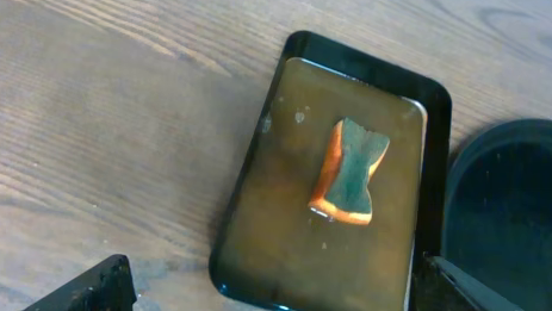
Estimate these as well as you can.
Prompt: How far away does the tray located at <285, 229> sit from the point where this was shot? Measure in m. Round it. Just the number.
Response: 0.35

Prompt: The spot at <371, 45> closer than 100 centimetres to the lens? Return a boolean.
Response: true

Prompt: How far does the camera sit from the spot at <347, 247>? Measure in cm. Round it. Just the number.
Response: 36

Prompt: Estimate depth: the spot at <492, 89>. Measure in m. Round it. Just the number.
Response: 0.48

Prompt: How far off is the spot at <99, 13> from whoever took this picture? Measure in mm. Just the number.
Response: 398

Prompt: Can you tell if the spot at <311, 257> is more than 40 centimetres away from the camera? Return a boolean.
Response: false

